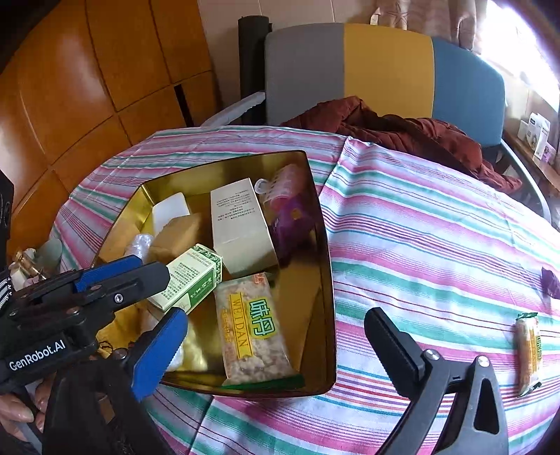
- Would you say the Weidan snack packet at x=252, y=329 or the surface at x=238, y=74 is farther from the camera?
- The surface at x=238, y=74.
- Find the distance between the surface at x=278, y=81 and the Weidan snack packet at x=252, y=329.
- 1.037 m.
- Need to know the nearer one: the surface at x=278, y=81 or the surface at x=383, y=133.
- The surface at x=383, y=133.
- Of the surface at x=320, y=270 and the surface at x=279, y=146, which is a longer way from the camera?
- The surface at x=279, y=146.
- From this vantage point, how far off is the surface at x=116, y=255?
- 0.214 m.
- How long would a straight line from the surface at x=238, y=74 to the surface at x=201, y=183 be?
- 1.247 m.
